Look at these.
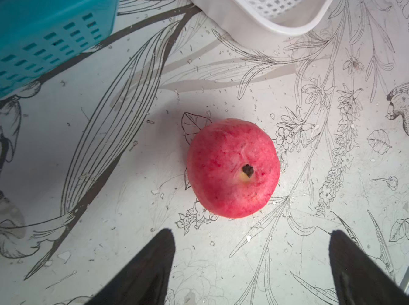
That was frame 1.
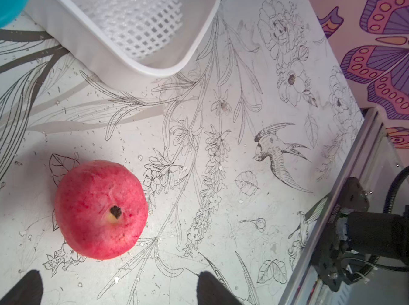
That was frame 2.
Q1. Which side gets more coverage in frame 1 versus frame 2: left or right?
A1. Left

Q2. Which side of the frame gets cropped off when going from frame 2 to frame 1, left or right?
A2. Right

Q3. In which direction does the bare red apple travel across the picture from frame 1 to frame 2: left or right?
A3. Left

